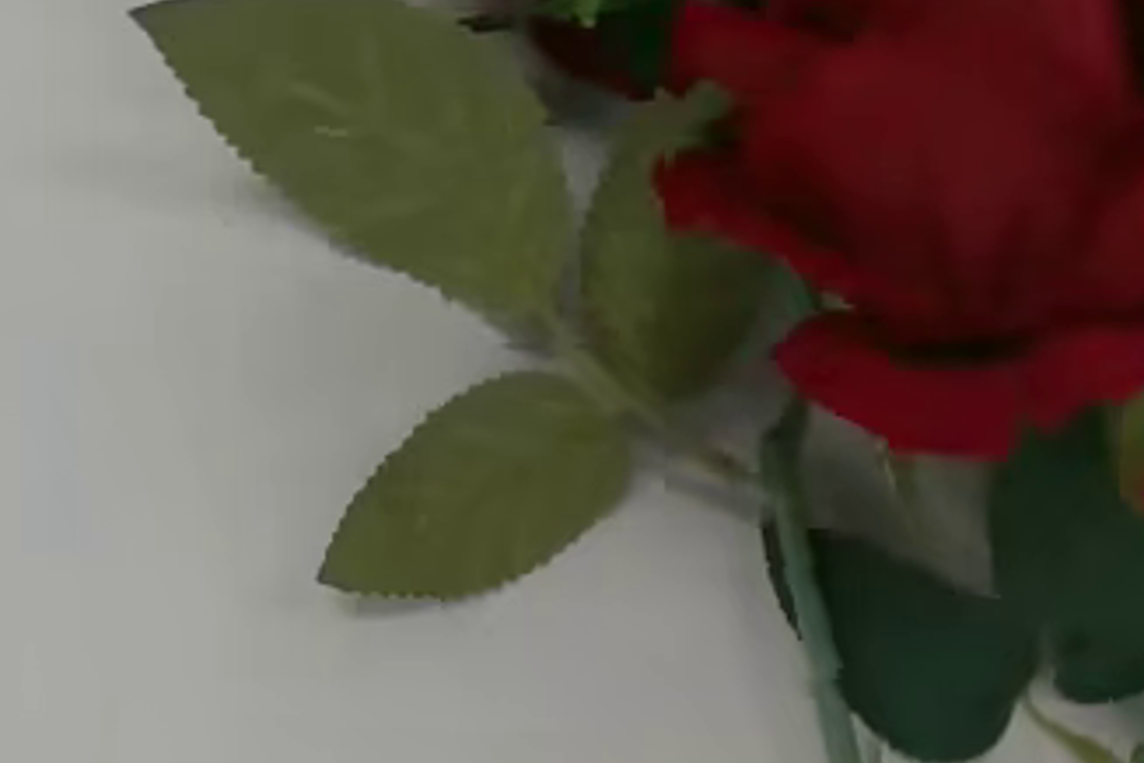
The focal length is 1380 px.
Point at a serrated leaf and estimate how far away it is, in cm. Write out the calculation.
Position in the image: (400, 134)
Opposite edges: (142, 15), (567, 211)
Apparent span = √((567 − 142)² + (211 − 15)²) = 468 px
True span ≈ 7.0 cm
Distance = focal length × true span ÷ apparent span = 1380 × 7.0 ÷ 468 = 20.6 cm
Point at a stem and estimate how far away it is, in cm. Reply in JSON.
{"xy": [781, 463], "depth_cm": 23.4}
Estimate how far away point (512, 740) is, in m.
0.237
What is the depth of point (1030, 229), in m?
0.172
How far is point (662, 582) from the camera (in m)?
0.241
